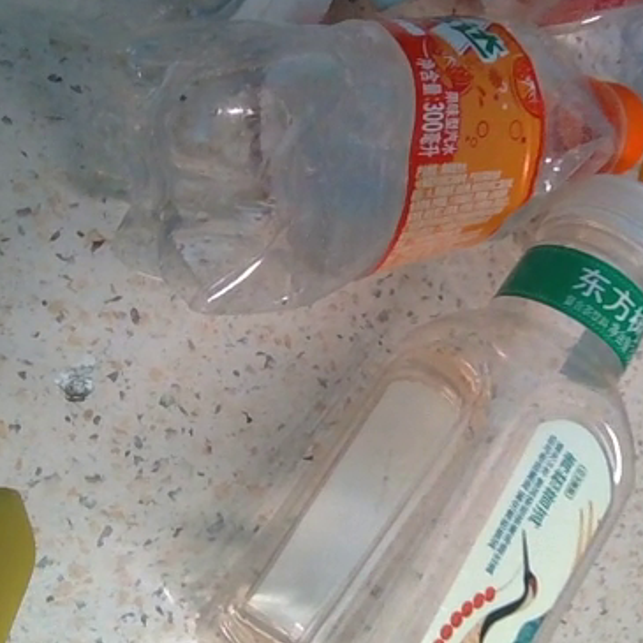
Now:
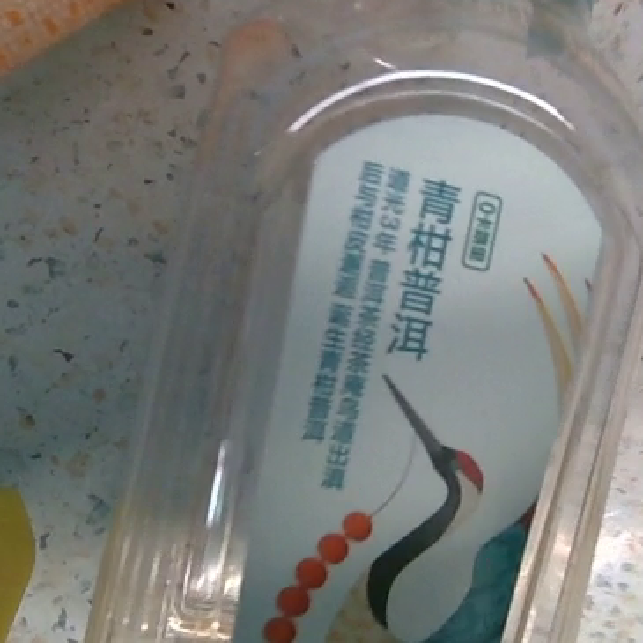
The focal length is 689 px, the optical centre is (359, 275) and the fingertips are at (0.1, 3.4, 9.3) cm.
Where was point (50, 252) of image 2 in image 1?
[271, 352]
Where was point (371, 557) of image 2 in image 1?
[488, 610]
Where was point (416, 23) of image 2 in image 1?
[580, 376]
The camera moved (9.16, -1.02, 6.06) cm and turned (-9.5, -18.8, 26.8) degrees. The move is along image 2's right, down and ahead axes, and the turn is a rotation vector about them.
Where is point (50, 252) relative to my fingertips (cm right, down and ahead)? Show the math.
Match in image 1: (271, 352)
Lens distortion: small
With the camera's turn undone = (271, 352) rotated by (9.5, 18.8, -26.8) degrees = (510, 220)
Disparity in x = 510 - 50 = 460 px
Pixels from centre = 510 - 359 = 151 px
Depth = (focal length * move right - pixels from centre * move ahead) / disparity = (689 * 9.16 - 151 * 6.06) / 460 = (6311.24 - 915.06) / 460 = 5396.18 / 460 = 11.7 cm
Right of the camera = (x - centre x) * depth / focal length = (50 - 359) * 11.7 / 689 = -5.2 cm
Down from the camera = (y - centre y) * depth / focal length = (252 - 275) * 11.7 / 689 = -0.4 cm
Offset = (right, down, depth) - fingertips = (-5.2, -0.4, 11.7) - (0.1, 3.4, 9.3) = (-5.3, -3.8, 2.4) cm
Between the fingers? no
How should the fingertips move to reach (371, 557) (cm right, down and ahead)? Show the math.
Match in image 1: (488, 610)
Lens distortion: small
With the camera's turn undone = (488, 610) rotated by (9.5, 18.8, -26.8) degrees = (856, 366)
Disparity in x = 856 - 371 = 485 px
Pixels from centre = 856 - 359 = 497 px
Depth = (focal length * move right - pixels from centre * move ahead) / disparity = (689 * 9.16 - 497 * 6.06) / 485 = (6311.24 - 3011.82) / 485 = 3299.42 / 485 = 6.8 cm
Right of the camera = (x - centre x) * depth / focal length = (371 - 359) * 6.8 / 689 = 0.1 cm
Down from the camera = (y - centre y) * depth / focal length = (557 - 275) * 6.8 / 689 = 2.8 cm
Offset = (right, down, depth) - fingertips = (0.1, 2.8, 6.8) - (0.1, 3.4, 9.3) = (0.0, -0.6, -2.5) cm
Between the fingers? maybe
